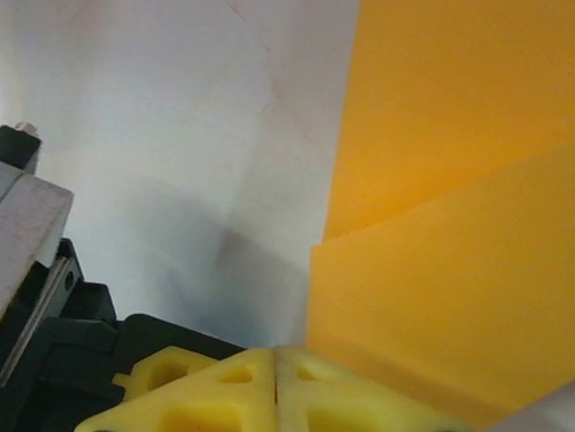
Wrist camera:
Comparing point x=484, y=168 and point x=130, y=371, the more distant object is point x=130, y=371.
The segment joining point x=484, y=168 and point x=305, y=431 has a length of 5.7 cm.
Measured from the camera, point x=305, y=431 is 6.6 cm away.
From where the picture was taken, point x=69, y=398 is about 13.1 cm away.
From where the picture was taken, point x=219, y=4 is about 14.4 cm away.
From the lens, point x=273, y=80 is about 13.5 cm away.
